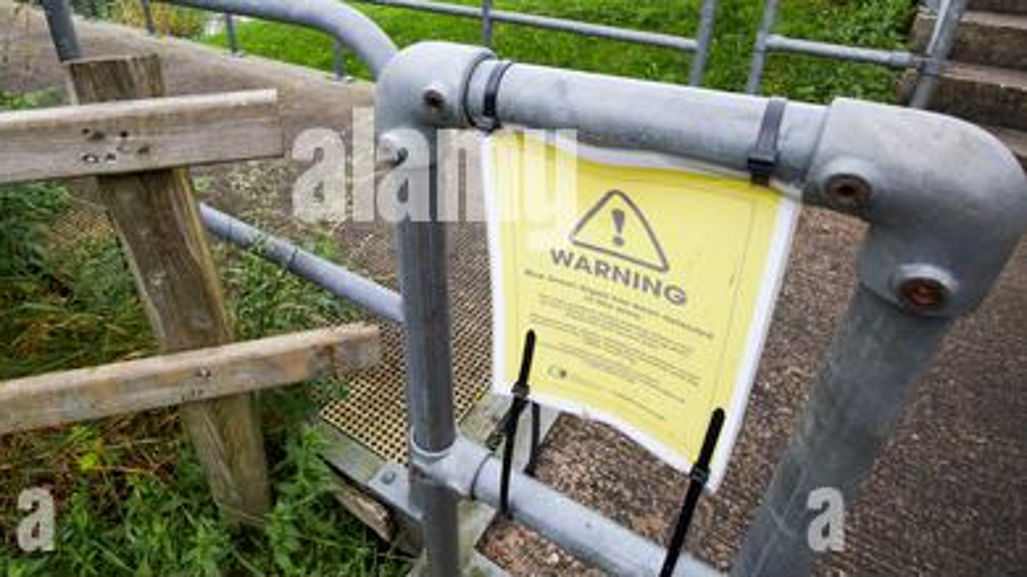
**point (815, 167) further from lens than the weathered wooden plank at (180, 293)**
No.

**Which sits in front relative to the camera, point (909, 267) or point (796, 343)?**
point (909, 267)

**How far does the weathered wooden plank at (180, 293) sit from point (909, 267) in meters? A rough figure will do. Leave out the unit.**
1.22

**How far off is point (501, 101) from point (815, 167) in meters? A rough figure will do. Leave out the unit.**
0.39

